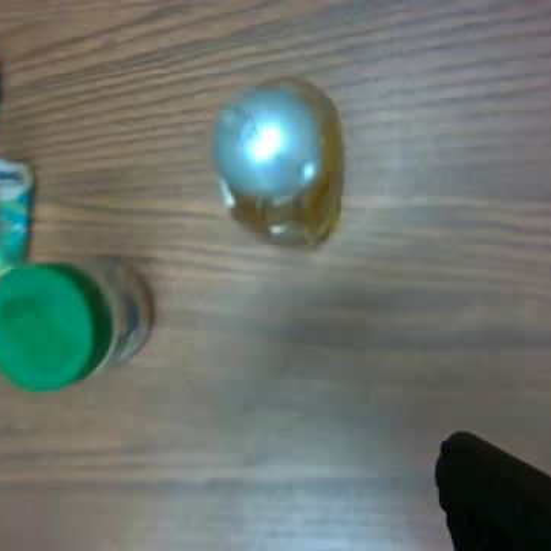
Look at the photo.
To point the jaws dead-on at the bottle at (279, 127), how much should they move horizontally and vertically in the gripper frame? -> right 2.1cm, up 5.1cm
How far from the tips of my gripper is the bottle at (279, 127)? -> 8.7cm
